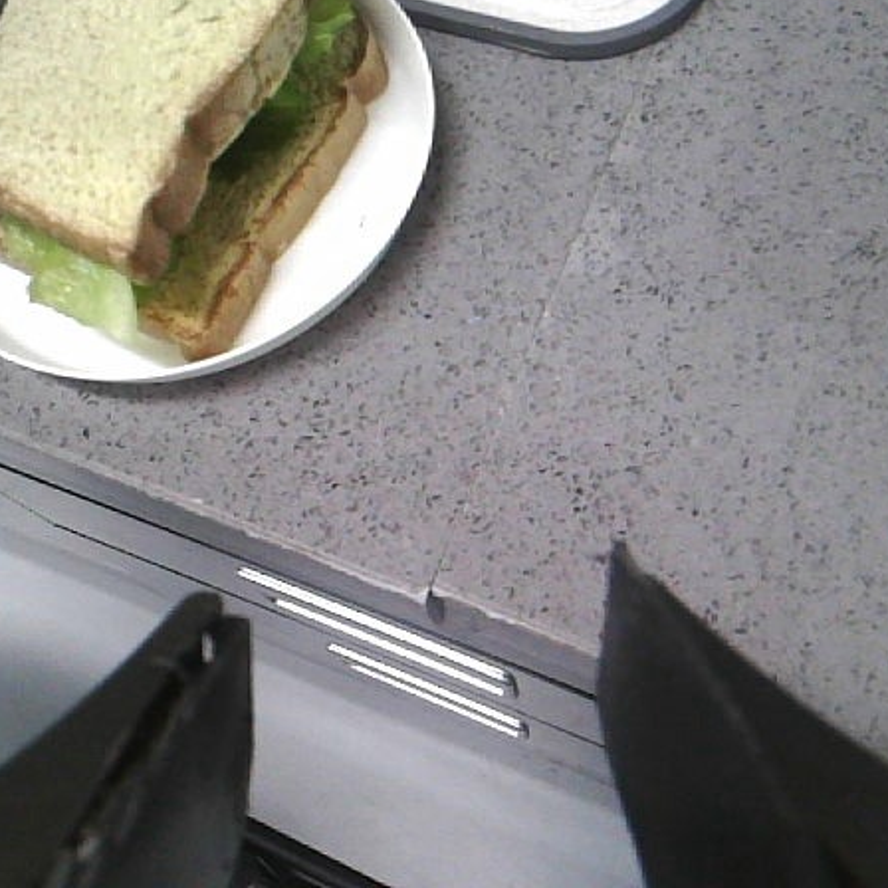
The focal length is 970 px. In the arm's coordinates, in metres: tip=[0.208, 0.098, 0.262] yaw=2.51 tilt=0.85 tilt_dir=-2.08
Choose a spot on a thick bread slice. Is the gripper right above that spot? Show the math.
Thick bread slice: at (135, 50)
Spot straight below the gripper: (514, 786)
Gap right in the picture ≈ -0.090 m
Gap up in the picture ≈ 0.193 m
Picture right, in the arm's axes = (cos(yaw), sin(yaw)) = (cos(2.51), sin(2.51)) = (-0.807, 0.590)
Picture up, in the arm's axes = (-sin(yaw), cos(yaw)) = (-0.590, -0.807)
Move = gap right * picture right + gap up * picture up = -0.090 * (-0.807, 0.590) + 0.193 * (-0.590, -0.807) = (-0.041, -0.209) m
Target = tip + move = (0.208, 0.098) + (-0.041, -0.209) = (0.167, -0.111) m
Distance to move = sqrt((-0.041)^2 + (-0.209)^2) = 0.213 m
Lined up (within 0.02 m)? 0.213 >= 0.02, so no
